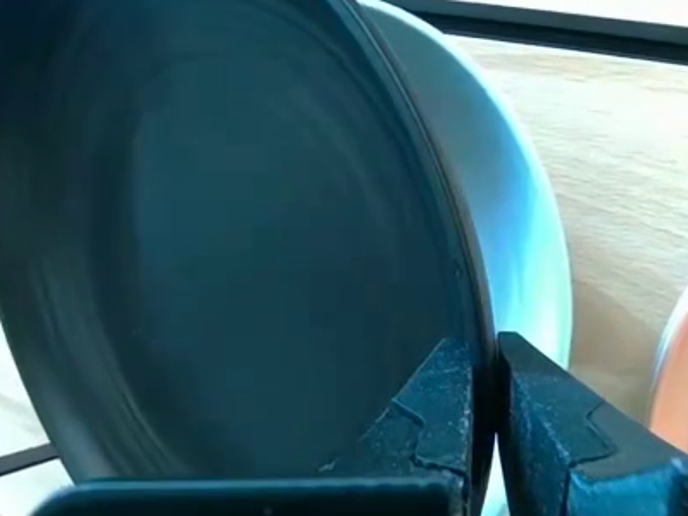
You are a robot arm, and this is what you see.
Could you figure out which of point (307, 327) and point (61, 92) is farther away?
Point (61, 92).

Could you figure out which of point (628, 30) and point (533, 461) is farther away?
Point (628, 30).

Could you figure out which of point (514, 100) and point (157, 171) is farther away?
Point (514, 100).

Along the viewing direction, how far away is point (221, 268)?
159 mm.

